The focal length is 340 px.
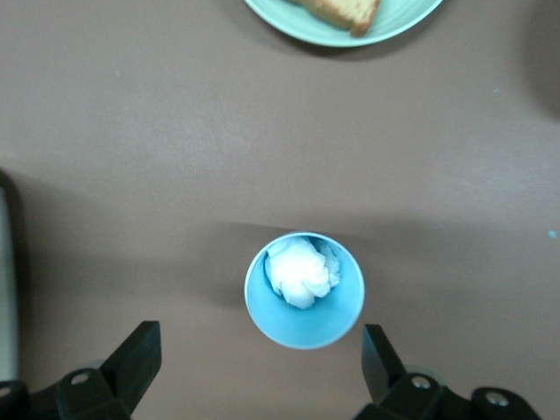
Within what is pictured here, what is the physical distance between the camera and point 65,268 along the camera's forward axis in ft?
1.006

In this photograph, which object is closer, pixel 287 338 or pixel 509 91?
pixel 287 338

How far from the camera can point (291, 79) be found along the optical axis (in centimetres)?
29.0

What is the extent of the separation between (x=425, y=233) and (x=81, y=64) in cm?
32.9

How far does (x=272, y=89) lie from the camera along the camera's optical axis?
11.45 inches

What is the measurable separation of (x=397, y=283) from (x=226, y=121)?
0.205 metres

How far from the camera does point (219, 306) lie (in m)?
0.307

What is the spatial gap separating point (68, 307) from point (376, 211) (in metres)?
0.288

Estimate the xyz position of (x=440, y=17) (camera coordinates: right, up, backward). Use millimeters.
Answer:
(134, 160, -283)

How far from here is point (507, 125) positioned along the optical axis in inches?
11.37

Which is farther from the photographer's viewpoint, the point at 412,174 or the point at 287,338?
the point at 412,174

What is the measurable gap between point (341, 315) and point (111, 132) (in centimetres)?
24.2

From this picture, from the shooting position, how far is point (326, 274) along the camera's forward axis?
262 millimetres

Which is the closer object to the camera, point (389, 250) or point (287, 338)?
point (287, 338)

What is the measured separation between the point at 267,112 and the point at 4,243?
0.245 metres

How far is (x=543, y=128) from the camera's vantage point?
0.946 feet

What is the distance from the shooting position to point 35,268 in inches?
12.09

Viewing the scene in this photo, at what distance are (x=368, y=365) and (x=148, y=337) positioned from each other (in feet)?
0.295

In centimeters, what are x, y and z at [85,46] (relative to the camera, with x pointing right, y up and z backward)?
(-16.5, 13.8, -29.1)

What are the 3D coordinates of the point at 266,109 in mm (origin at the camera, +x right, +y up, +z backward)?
(-12, 85, -292)

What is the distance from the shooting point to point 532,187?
0.959ft
